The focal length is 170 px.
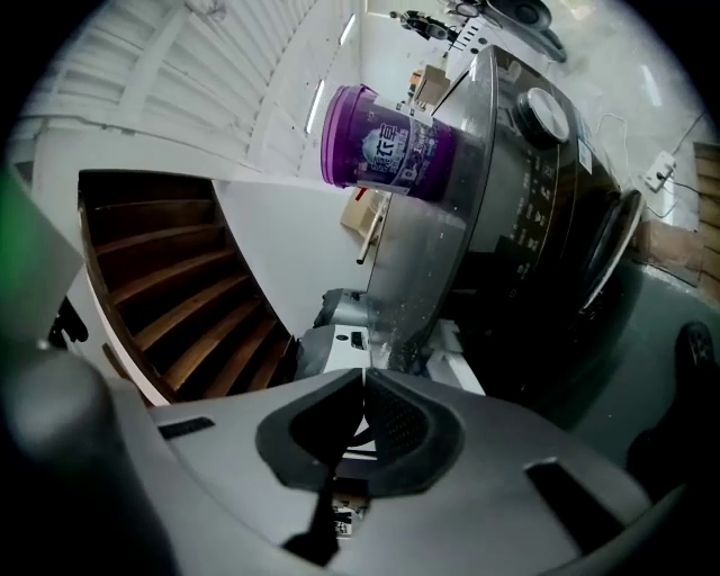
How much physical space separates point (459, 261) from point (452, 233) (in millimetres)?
34

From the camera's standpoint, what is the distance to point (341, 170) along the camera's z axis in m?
0.21

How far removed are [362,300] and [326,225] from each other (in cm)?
78.3

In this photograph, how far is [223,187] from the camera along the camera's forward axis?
50.56 inches

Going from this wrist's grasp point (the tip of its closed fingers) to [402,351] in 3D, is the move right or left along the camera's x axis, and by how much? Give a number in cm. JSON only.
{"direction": "right", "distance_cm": 6.0}

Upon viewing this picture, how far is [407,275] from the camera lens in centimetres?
26.9

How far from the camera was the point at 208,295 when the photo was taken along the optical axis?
40.52 inches

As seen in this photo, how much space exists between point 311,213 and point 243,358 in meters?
1.39

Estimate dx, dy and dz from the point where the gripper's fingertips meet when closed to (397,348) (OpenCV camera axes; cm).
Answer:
(5.7, 4.1, 13.9)

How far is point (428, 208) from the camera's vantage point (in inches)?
9.17

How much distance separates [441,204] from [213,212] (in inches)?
78.70

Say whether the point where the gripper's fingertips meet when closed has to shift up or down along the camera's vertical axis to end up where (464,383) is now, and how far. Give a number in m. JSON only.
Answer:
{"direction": "down", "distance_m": 0.053}

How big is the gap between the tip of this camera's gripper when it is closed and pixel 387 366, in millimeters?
188

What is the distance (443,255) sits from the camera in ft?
0.55

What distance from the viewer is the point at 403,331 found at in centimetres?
24.0

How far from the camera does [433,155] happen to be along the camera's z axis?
0.606 feet

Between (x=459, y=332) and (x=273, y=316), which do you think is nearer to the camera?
(x=459, y=332)

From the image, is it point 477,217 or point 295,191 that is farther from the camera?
point 295,191

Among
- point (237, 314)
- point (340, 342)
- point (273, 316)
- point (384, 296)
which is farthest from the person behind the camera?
point (273, 316)

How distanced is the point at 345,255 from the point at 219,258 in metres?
1.15

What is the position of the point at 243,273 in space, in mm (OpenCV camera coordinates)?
(-1208, -122, 1497)

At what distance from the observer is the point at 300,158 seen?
314.5 cm

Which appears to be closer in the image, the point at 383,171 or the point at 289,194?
the point at 383,171

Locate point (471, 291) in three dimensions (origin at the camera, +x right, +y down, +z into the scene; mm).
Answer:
(104, 6, 148)

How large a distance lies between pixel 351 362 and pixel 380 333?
26.6cm

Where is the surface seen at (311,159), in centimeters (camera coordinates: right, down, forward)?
(-127.6, -305.0, 344.3)

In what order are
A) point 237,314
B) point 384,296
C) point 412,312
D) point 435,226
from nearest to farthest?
point 435,226, point 412,312, point 384,296, point 237,314
